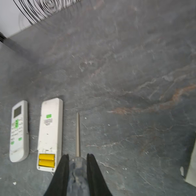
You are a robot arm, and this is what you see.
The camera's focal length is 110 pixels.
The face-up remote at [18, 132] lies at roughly 24.7cm from the camera.
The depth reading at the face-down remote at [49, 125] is 21.8cm.
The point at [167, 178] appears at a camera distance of 15.2cm.
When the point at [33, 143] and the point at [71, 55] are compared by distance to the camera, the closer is the point at [33, 143].
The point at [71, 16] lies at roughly 33.8cm from the camera.
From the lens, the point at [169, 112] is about 17.3cm away.
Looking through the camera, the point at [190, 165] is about 14.3cm away.
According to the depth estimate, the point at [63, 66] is 28.4cm from the camera.
